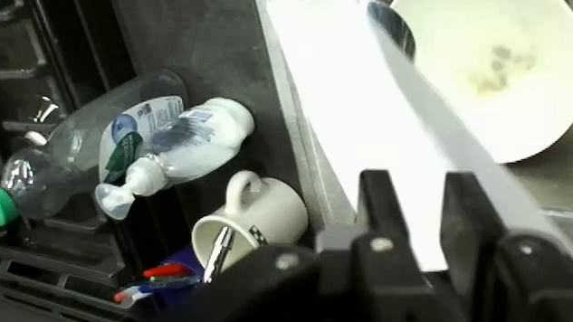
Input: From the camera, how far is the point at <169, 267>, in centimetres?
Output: 66.9
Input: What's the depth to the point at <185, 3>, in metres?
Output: 0.612
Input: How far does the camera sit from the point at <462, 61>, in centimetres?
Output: 59.6
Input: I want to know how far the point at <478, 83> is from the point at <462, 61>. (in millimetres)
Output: 25
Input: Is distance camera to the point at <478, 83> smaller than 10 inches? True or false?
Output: False.
